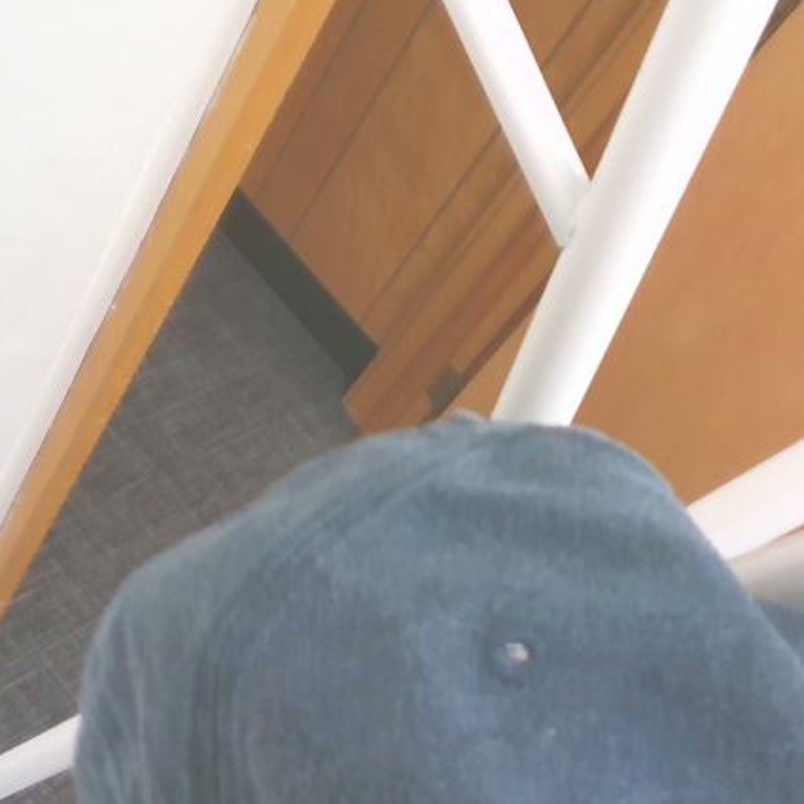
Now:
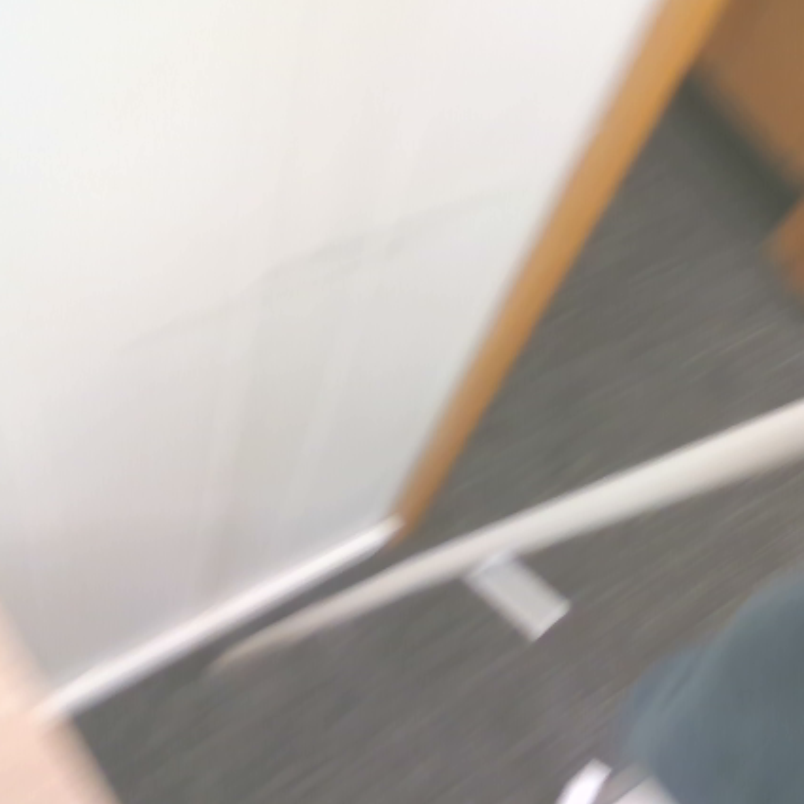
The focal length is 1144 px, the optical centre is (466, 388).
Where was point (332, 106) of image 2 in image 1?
out of view
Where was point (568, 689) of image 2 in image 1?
out of view
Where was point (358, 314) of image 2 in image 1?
out of view
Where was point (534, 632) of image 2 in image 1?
out of view
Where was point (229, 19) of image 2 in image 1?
out of view
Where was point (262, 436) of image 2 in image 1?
out of view
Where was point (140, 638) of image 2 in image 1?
out of view
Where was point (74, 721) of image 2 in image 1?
out of view
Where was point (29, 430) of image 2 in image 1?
out of view
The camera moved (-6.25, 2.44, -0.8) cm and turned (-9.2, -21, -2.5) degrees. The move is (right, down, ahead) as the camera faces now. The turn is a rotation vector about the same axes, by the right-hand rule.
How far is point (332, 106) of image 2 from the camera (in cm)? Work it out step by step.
In image 1: out of view, so can't triangulate
Depth ≈ 66.4 cm
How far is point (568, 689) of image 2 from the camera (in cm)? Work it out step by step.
In image 1: out of view, so can't triangulate
Depth ≈ 152.2 cm
